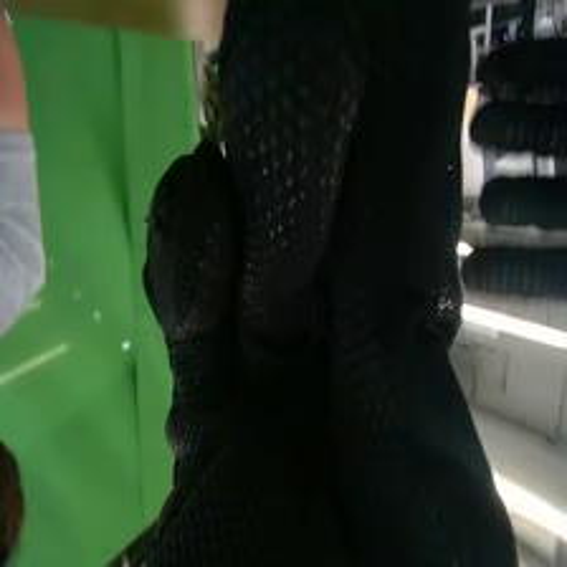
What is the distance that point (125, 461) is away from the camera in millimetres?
1008

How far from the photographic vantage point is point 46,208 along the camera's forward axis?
2.629 feet

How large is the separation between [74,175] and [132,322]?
0.310 metres

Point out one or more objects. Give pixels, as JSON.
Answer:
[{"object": "green sprig", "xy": [211, 97]}]

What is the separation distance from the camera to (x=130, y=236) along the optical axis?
95.7cm

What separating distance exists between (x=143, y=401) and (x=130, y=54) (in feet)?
2.155

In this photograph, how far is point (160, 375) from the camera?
1042 mm

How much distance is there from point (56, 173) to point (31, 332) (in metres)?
0.263

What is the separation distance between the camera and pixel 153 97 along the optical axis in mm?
941

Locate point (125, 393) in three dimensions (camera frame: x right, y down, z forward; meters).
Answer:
(-0.558, 0.220, 0.987)

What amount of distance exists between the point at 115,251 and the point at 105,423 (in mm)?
328

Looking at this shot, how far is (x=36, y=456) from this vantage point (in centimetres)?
83.3

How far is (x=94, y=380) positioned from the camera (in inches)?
36.24

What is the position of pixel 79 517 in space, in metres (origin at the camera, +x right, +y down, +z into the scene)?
(-0.674, 0.435, 0.925)

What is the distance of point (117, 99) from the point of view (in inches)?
35.63
